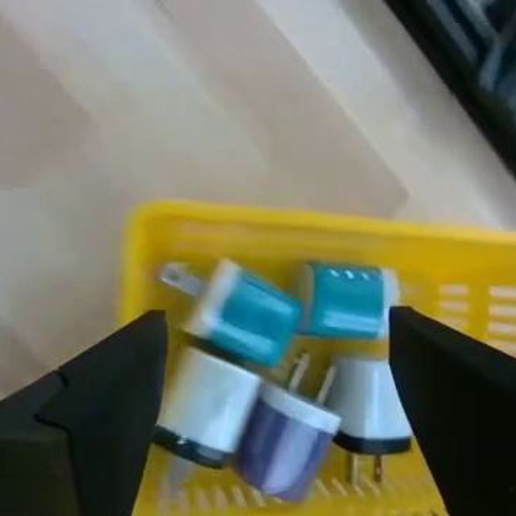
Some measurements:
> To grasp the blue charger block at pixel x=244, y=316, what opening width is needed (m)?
0.035 metres
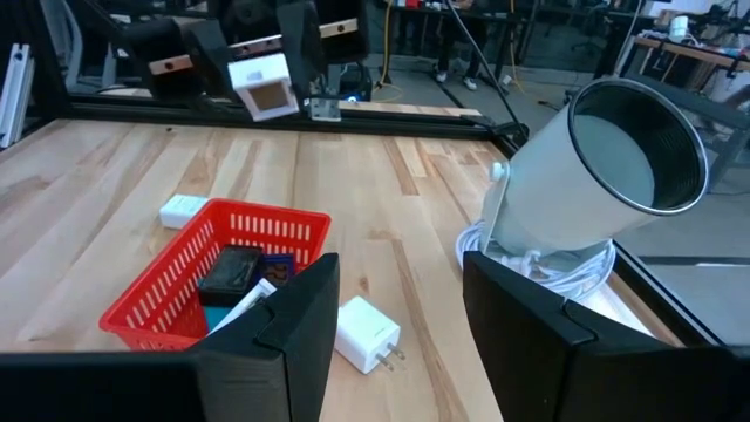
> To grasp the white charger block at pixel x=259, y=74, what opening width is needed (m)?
0.034 metres
